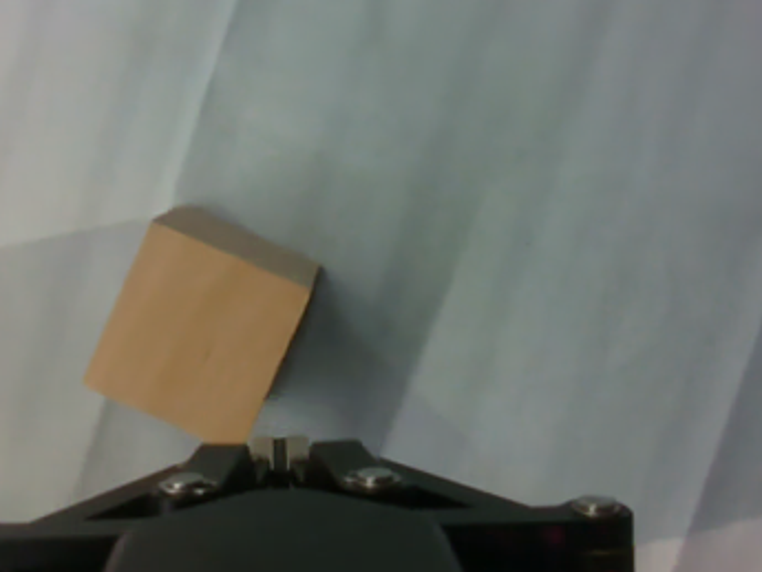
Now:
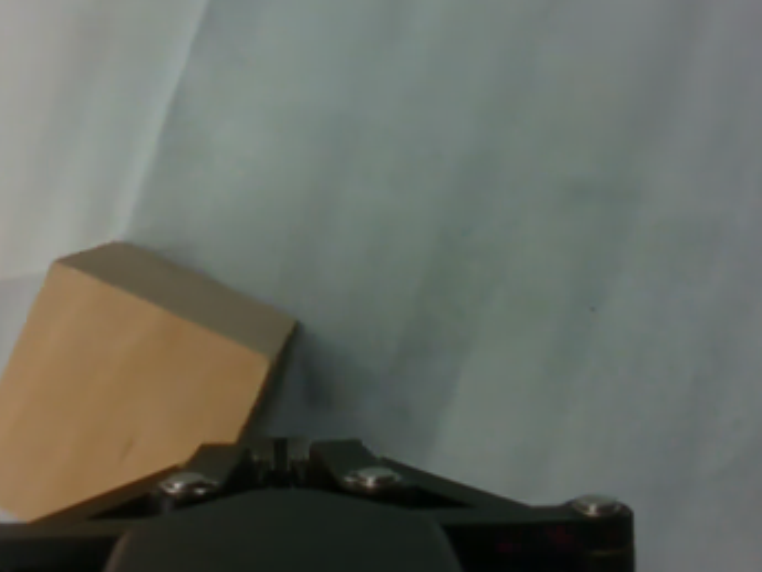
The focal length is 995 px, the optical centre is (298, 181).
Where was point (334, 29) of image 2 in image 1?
[336, 34]
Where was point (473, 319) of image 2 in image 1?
[446, 257]
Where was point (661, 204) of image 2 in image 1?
[590, 167]
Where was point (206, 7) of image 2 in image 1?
[235, 18]
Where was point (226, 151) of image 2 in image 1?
[253, 130]
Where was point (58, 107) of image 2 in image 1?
[120, 98]
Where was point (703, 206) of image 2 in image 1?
[622, 168]
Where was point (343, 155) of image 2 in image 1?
[344, 133]
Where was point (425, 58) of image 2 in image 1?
[407, 56]
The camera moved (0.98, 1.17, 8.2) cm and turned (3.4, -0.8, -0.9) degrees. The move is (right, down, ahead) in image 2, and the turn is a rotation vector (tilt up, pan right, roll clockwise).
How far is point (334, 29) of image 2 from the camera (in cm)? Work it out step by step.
Same point in image 1: (336, 34)
Lens distortion: small
With the camera's turn undone = (336, 34) rotated by (-3.4, 0.8, 0.9) degrees = (351, 95)
Disparity in y = 95 - 29 = 66 px
Pixels from centre = 95 - 181 = -86 px
Depth = (focal length * move down - pixels from centre * move ahead) / disparity = (995 * 1.17 - (-86) * 8.2) / 66 = (1164.15 - (-705.2)) / 66 = 1869.35 / 66 = 28.3 cm
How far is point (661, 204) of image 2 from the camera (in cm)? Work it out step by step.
Same point in image 1: (590, 167)
Lens distortion: small
With the camera's turn undone = (590, 167) rotated by (-3.4, 0.8, 0.9) degrees = (605, 231)
Disparity in x = 605 - 661 = -56 px
Pixels from centre = 605 - 298 = 307 px
Depth = (focal length * move right - pixels from centre * move ahead) / disparity = (995 * 0.98 - 307 * 8.2) / (-56) = (975.1 - 2517.4) / (-56) = -1542.3 / (-56) = 27.5 cm
